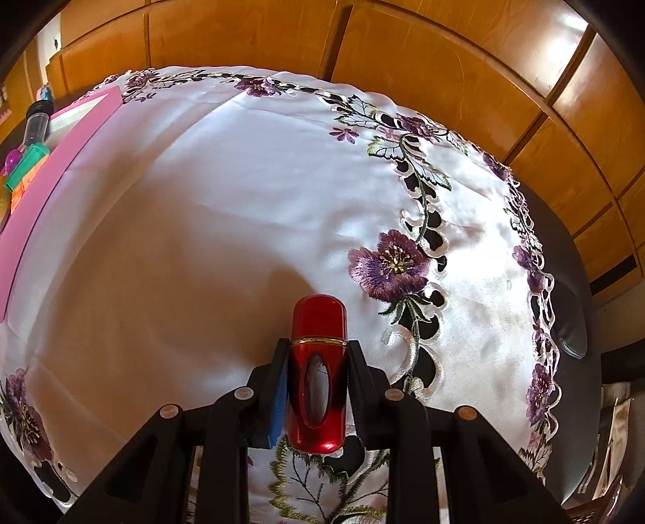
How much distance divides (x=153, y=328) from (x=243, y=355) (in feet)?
0.166

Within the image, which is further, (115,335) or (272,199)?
(272,199)

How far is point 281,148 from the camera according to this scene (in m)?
0.187

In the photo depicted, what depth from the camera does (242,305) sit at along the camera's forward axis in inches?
4.93

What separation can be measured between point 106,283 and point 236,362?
9.4 cm

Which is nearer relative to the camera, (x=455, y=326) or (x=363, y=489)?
(x=363, y=489)

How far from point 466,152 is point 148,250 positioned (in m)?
0.384

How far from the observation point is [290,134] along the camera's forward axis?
7.79 inches

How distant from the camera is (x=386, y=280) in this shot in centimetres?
15.1

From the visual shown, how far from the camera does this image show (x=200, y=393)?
0.101 meters

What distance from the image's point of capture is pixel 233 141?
179mm

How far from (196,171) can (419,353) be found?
7.79 inches

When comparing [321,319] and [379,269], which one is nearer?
[321,319]

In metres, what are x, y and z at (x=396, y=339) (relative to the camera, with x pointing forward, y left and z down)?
(0.134, -0.045, 0.033)

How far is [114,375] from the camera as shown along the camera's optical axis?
0.090 m

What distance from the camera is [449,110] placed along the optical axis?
1.020ft

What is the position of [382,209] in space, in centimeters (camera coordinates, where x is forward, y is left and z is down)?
(17.9, -5.0, -5.5)

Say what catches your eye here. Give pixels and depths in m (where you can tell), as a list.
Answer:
- glossy red capsule-shaped bottle (319, 363): 0.099 m
- white cloth (242, 202): 0.154 m
- dark chair seat (573, 323)
